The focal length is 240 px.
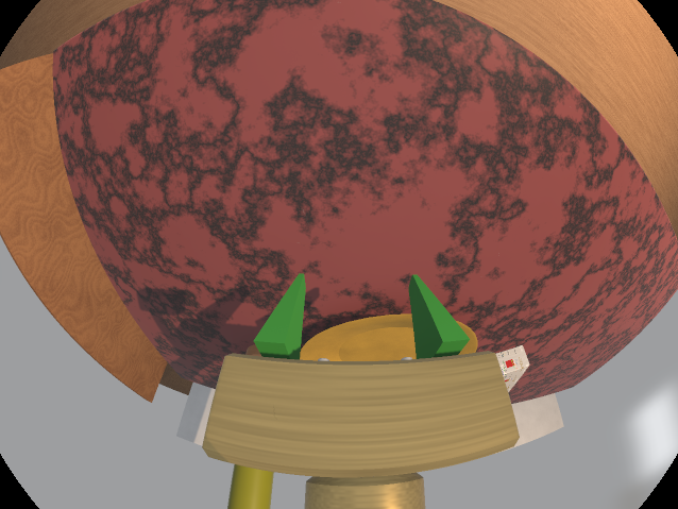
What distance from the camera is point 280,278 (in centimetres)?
23.0

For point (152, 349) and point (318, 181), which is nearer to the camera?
point (318, 181)

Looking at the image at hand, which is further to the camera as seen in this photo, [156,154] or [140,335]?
[140,335]

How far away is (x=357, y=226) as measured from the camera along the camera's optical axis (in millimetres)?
188

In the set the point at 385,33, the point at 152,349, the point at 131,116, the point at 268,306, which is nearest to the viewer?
the point at 385,33

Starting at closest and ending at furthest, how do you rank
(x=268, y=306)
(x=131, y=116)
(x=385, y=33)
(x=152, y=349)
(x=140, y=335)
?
(x=385, y=33), (x=131, y=116), (x=268, y=306), (x=140, y=335), (x=152, y=349)

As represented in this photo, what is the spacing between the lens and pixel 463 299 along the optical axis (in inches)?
9.33

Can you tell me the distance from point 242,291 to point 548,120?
1.058 feet

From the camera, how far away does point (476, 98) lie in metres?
0.12

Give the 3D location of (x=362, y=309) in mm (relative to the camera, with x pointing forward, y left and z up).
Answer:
(253, -25, -58)

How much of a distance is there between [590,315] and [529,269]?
0.909ft

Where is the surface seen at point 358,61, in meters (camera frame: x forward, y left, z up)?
(0.112, -0.012, 0.114)

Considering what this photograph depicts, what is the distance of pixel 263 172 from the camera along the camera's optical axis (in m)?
0.16

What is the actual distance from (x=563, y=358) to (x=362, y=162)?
66.0 centimetres

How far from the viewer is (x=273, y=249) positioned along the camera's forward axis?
20.7 centimetres

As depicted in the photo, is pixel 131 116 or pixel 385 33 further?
pixel 131 116

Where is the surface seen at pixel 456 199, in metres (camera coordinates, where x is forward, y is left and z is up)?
(0.166, -0.088, 0.042)

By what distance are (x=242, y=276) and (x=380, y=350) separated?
7.73 inches

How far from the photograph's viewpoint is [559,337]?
1.001ft

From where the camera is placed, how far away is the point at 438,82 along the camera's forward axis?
0.12 meters

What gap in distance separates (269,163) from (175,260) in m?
0.16

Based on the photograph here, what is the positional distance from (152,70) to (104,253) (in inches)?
10.30

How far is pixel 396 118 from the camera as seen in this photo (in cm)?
13.4
